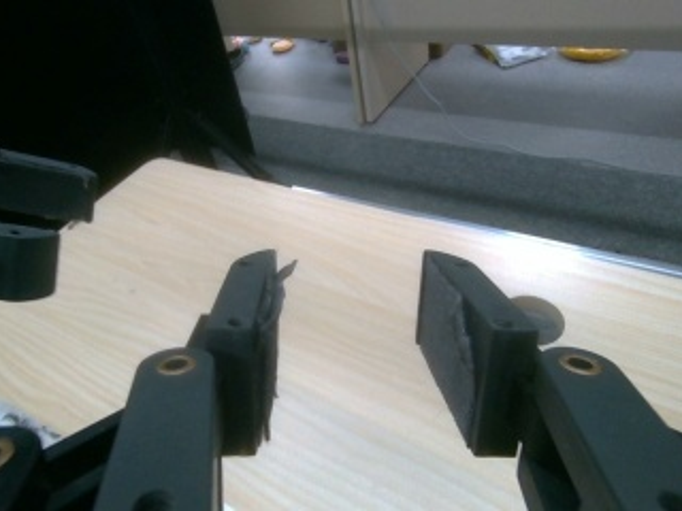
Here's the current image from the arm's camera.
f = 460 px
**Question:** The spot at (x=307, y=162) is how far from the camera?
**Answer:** 174.3 cm

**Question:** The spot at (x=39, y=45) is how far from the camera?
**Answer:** 104.2 cm

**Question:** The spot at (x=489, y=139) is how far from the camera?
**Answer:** 159.8 cm

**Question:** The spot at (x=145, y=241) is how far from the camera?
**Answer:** 52.2 cm

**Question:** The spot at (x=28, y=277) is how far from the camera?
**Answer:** 13.3 cm

